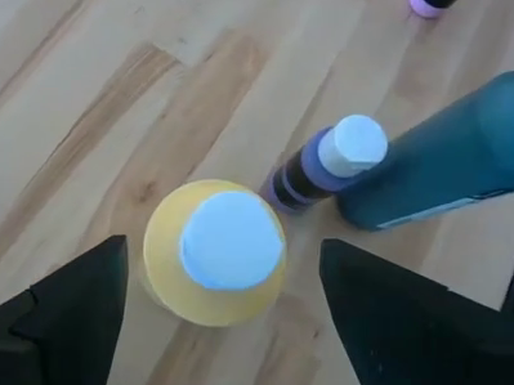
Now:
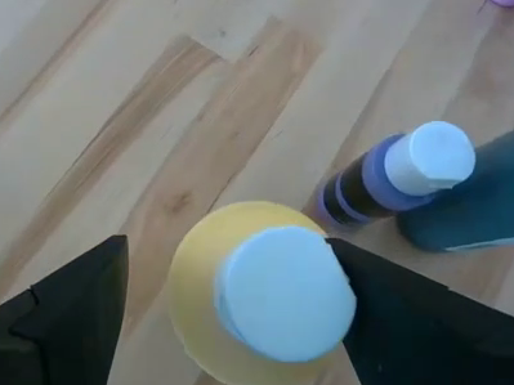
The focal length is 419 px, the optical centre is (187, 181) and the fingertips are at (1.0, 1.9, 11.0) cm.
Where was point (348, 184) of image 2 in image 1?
[292, 171]
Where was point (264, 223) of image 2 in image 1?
[215, 191]
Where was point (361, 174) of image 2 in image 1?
[300, 161]
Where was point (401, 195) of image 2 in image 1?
[333, 177]
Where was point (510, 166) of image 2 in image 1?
[417, 151]
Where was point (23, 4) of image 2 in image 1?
out of view
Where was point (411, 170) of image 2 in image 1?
[338, 156]
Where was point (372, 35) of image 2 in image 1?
[314, 42]
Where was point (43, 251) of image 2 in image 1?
[20, 240]
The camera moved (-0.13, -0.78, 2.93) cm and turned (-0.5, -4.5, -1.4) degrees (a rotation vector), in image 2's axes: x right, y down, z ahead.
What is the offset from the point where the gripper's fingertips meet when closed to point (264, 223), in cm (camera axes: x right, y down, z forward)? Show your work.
Same point in image 1: (215, 191)
Lens distortion: small
Without the rotation = (215, 191) rotated by (0.5, 4.5, 1.4) degrees = (248, 189)
Disparity in y = 189 - 223 = -34 px
Pixels from centre = 189 - 181 = 8 px
Depth = (focal length * move down - pixels from centre * move ahead) / disparity = (419 * (-0.78) - 8 * 2.93) / (-34) = (-326.82 - 23.44) / (-34) = -350.26 / (-34) = 10.3 cm
Right of the camera = (x - centre x) * depth / focal length = (264 - 187) * 10.3 / 419 = 1.9 cm
Down from the camera = (y - centre y) * depth / focal length = (223 - 181) * 10.3 / 419 = 1.0 cm
From the fingertips = (right, down, depth) - fingertips = (1.9, 1.0, 10.3) - (1.0, 1.9, 11.0) = (0.9, -0.9, -0.7) cm
Would the fingertips close on that exact spot? maybe
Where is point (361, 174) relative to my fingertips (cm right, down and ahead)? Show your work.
Same point in image 1: (300, 161)
Lens distortion: small
Without the rotation = (300, 161) rotated by (0.5, 4.5, 1.4) degrees = (337, 160)
Disparity in x = 337 - 361 = -24 px
Pixels from centre = 337 - 187 = 150 px
Depth = (focal length * move right - pixels from centre * move ahead) / disparity = (419 * (-0.13) - 150 * 2.93) / (-24) = (-54.47 - 439.5) / (-24) = -493.97 / (-24) = 20.6 cm
Right of the camera = (x - centre x) * depth / focal length = (361 - 187) * 20.6 / 419 = 8.6 cm
Down from the camera = (y - centre y) * depth / focal length = (174 - 181) * 20.6 / 419 = -0.3 cm
From the fingertips = (right, down, depth) - fingertips = (8.6, -0.3, 20.6) - (1.0, 1.9, 11.0) = (7.6, -2.2, 9.6) cm
Would the fingertips close on that exact spot? no
